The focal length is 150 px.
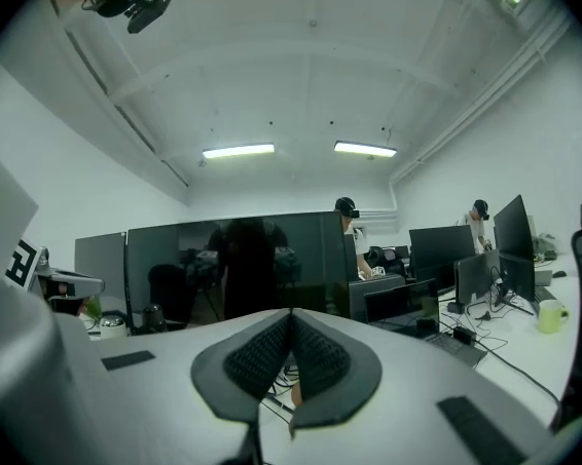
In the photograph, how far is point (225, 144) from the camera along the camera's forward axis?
272.8cm

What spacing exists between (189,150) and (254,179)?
159.9 cm

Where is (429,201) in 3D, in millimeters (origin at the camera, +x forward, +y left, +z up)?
(2593, -2899, 652)

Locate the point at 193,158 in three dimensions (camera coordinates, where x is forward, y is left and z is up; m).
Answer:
(2.981, 2.187, 1.670)

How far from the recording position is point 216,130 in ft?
7.964

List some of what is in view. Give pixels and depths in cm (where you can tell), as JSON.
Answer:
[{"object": "open laptop", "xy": [403, 303], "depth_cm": 44.5}, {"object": "cap", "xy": [349, 215]}, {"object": "white desk", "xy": [516, 342]}, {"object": "wide dark monitor", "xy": [240, 264], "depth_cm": 34.3}, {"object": "pale green cup", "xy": [549, 315]}]

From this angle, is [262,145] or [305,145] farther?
[305,145]

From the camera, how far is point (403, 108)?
1951mm

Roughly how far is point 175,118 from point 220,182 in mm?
1852

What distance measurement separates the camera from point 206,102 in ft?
6.016

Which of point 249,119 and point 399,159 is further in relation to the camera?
point 399,159

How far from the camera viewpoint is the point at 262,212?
358.2cm

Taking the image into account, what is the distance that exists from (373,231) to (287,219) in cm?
410.9

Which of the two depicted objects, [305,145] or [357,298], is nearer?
[357,298]

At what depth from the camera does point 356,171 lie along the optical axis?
3724mm

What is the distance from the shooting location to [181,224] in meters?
0.355

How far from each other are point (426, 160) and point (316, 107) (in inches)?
99.37

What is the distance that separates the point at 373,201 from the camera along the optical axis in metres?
3.612
